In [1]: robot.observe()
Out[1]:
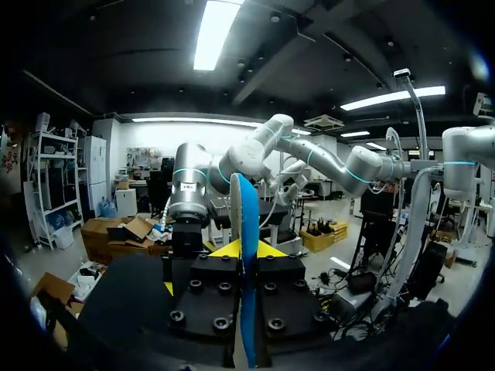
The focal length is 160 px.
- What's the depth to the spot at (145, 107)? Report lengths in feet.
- Close to 11.9 feet.
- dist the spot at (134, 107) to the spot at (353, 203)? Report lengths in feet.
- The distance is about 22.3 feet.
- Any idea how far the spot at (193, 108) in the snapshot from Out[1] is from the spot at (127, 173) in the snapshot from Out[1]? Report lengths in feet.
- About 9.0 feet, straight-line.
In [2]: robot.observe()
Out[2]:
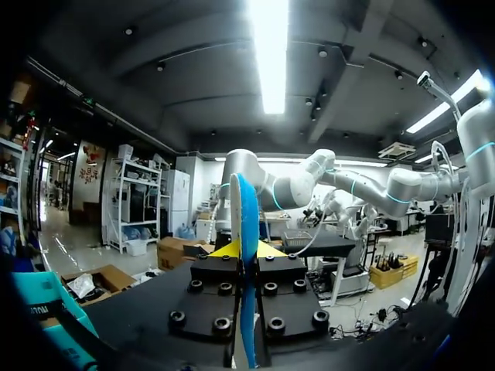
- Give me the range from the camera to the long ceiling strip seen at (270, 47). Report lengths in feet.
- It's 3.8 feet away.
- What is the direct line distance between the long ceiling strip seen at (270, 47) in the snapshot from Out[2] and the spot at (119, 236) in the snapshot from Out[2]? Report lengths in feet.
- My estimate is 12.0 feet.
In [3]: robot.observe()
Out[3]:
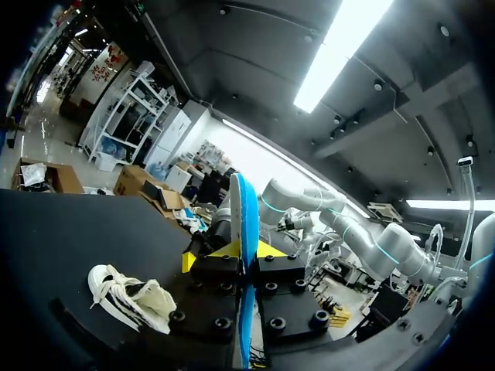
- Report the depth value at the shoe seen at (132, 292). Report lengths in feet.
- That's 0.6 feet.
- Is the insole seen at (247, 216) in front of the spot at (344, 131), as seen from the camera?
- Yep.
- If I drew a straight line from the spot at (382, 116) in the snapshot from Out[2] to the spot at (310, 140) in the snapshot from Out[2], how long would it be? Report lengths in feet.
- It comes to 7.6 feet.
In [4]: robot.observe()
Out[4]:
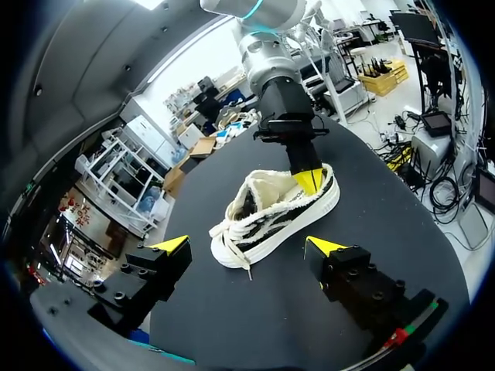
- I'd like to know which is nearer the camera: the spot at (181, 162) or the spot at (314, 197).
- The spot at (314, 197) is nearer.
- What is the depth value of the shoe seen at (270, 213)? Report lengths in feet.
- It's about 0.7 feet away.
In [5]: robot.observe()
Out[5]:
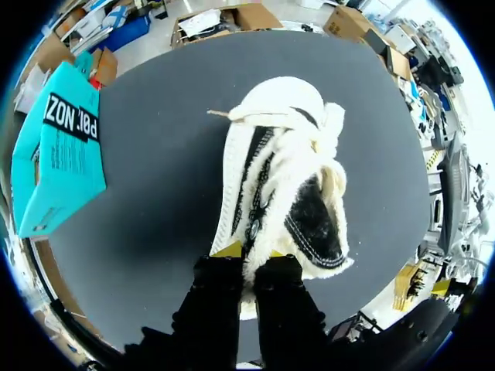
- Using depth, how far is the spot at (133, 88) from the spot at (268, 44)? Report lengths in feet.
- Just about 0.9 feet.
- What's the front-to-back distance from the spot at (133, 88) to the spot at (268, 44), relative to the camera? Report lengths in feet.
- 0.1 feet.
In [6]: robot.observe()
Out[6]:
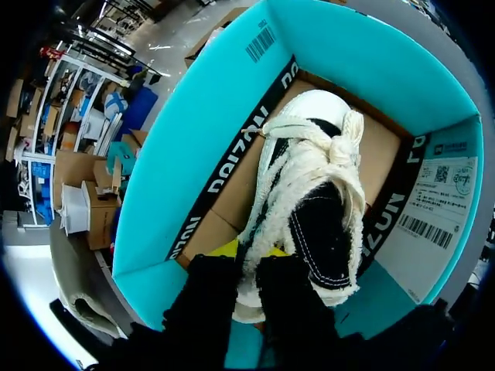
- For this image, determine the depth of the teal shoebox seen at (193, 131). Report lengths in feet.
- Depth: 0.4 feet.
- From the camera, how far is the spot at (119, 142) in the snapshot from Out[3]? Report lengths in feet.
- Somewhere near 8.1 feet.
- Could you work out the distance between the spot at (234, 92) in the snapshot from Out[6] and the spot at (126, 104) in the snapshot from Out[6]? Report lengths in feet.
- Approximately 6.2 feet.
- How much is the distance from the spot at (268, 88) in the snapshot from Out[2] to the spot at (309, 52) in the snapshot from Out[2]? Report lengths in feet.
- Looks like 3.6 feet.
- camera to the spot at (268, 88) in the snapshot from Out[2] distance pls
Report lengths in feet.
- I'd estimate 5.9 feet.
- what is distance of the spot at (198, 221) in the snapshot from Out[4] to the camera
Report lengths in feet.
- Depth: 1.5 feet.
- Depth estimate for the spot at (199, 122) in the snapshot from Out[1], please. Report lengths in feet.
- Roughly 15.3 feet.
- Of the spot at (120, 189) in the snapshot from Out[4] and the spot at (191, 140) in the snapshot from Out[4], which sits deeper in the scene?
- The more distant is the spot at (191, 140) in the snapshot from Out[4].
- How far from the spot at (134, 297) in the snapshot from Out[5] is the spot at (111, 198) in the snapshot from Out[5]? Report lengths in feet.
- That's roughly 0.6 feet.
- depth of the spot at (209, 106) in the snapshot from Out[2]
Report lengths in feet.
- Somewhere near 11.9 feet.
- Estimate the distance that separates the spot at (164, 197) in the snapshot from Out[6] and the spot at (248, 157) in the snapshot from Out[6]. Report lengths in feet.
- My estimate is 0.4 feet.
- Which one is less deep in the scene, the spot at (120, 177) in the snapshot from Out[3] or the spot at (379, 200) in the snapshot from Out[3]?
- The spot at (120, 177) in the snapshot from Out[3] sits closer.
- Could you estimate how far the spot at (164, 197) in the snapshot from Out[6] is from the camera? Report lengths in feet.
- Estimated at 0.4 feet.
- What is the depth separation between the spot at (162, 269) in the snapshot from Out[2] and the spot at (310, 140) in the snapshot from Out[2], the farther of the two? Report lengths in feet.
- The spot at (310, 140) in the snapshot from Out[2] sits 9.0 feet further back.
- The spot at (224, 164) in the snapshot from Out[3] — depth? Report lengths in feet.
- I'd estimate 16.5 feet.
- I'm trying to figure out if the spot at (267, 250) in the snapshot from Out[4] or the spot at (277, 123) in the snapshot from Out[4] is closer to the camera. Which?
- That's the spot at (277, 123) in the snapshot from Out[4].
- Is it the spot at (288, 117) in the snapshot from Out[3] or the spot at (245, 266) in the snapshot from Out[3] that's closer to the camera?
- I'd say the spot at (245, 266) in the snapshot from Out[3].
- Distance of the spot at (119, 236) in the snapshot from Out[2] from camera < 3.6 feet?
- Nope.
